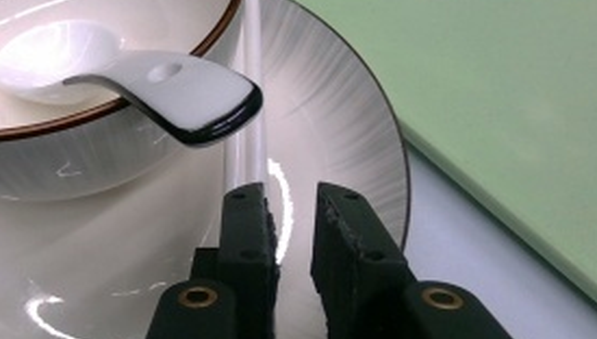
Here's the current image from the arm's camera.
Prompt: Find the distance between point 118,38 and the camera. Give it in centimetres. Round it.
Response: 17

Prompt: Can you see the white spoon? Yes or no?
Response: Yes.

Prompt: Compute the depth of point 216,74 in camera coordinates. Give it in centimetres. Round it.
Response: 8

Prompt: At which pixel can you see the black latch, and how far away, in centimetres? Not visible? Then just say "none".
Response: none

